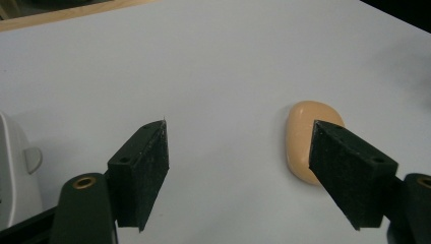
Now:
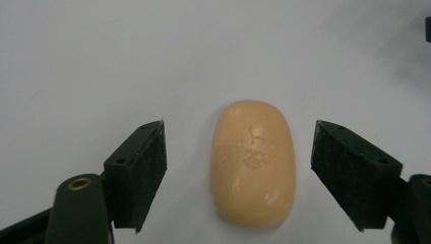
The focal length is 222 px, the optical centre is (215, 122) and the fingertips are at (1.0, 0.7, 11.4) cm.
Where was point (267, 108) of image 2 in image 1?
[326, 107]
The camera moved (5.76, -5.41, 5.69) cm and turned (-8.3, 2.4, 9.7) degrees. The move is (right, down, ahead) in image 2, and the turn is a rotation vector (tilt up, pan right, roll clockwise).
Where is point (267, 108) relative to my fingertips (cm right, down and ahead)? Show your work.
Same point in image 1: (326, 107)
Lens distortion: small
Corrected for the turn = (326, 107) rotated by (8.3, -2.4, -9.7) degrees = (311, 57)
Shift in y = 57 - 108 = -51 px
Pixels from centre = 57 - 122 = -65 px
Depth = (focal length * move down - pixels from centre * move ahead) / shift = (222 * (-5.41) - (-65) * 5.69) / (-51) = (-1201.02 - (-369.85)) / (-51) = -831.17 / (-51) = 16.3 cm
Right of the camera = (x - centre x) * depth / focal length = (267 - 215) * 16.3 / 222 = 3.8 cm
Down from the camera = (y - centre y) * depth / focal length = (108 - 122) * 16.3 / 222 = -1.0 cm
Offset = (right, down, depth) - fingertips = (3.8, -1.0, 16.3) - (1.0, 0.7, 11.4) = (2.8, -1.7, 4.9) cm
If I closed now, would that point be between the fingertips? no
